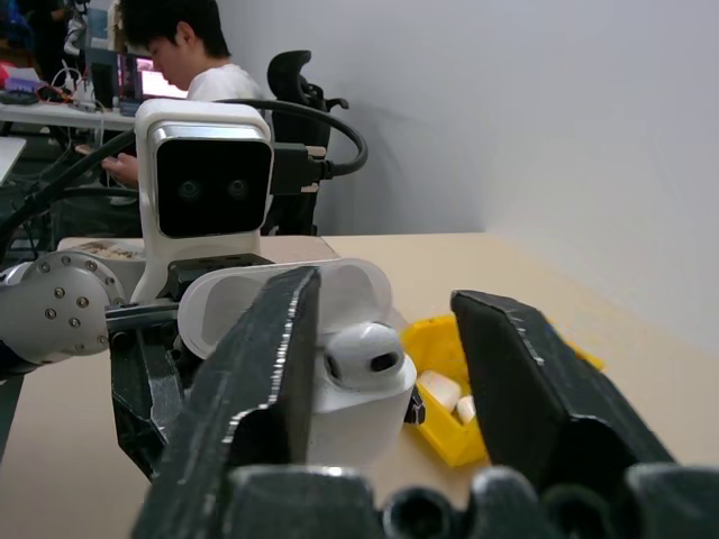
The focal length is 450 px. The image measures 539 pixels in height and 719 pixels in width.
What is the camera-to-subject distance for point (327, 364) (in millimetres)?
109

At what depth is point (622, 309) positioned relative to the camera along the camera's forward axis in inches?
27.57

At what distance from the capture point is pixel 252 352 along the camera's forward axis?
6.6 centimetres

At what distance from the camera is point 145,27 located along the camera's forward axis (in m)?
1.043

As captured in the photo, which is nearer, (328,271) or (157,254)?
(328,271)

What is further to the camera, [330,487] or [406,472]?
[406,472]

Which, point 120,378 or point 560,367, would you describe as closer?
point 560,367

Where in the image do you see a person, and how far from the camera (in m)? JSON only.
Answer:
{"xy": [190, 49], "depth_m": 1.075}

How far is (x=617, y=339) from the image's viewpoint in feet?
1.991

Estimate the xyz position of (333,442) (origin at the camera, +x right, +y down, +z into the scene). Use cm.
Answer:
(-0.5, 4.2, 11.0)

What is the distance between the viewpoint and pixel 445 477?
0.349 meters

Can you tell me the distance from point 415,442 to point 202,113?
1.032 feet

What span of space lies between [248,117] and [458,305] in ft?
0.366

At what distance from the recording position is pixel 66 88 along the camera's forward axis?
1.463 meters

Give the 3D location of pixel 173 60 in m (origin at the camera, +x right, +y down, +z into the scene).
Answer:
(-0.438, -0.520, 1.085)

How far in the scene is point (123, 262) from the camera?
0.774ft

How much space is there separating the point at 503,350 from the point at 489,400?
1.2 cm
